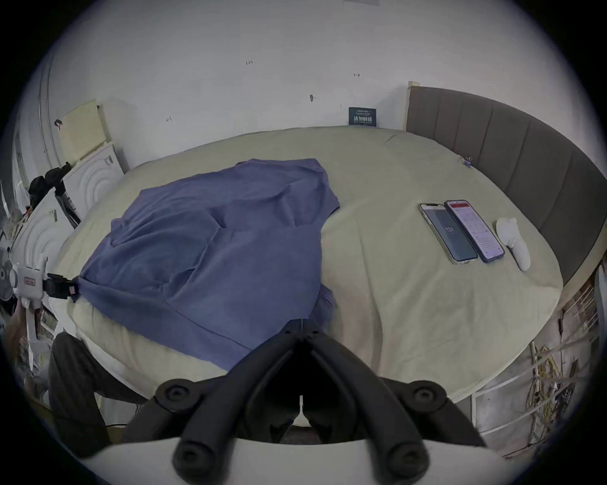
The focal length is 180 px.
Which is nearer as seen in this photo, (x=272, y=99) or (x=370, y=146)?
(x=370, y=146)

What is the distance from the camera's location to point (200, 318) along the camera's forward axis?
0.177 m

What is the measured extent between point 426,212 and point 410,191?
0.072m

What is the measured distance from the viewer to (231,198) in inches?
13.36

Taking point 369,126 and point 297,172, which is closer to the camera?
point 297,172

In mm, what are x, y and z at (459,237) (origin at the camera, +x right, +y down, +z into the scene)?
(277, -9, 240)

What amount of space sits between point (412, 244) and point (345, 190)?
0.561ft

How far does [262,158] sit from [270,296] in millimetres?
473

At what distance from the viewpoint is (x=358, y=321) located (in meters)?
0.179

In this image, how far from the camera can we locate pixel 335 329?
17.7 cm

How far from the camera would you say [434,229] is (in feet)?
0.849

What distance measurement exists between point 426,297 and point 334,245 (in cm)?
14.7

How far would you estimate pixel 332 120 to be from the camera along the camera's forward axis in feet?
3.023

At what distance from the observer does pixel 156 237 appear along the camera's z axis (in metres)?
0.249

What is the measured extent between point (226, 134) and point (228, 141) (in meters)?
0.220

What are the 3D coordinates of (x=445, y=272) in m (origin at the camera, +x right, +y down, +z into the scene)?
(0.204, 0.042, 0.204)

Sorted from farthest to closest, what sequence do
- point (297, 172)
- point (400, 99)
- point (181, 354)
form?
point (400, 99), point (297, 172), point (181, 354)

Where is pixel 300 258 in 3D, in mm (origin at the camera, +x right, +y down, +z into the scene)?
(-4, 20, 233)

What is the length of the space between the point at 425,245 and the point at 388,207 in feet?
0.332

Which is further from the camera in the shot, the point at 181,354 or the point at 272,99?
the point at 272,99

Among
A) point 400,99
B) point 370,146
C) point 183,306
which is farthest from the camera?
point 400,99

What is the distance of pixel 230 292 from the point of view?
19.9cm

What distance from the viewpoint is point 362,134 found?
68.0 centimetres
